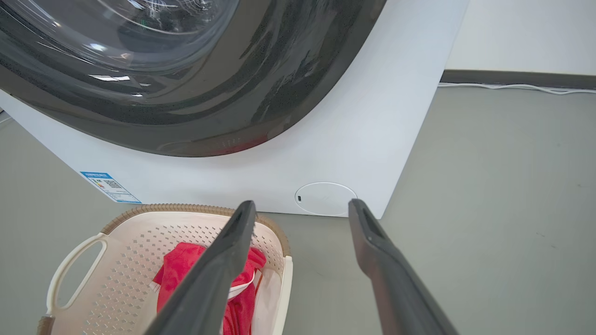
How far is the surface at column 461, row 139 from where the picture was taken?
67.4 centimeters
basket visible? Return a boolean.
True
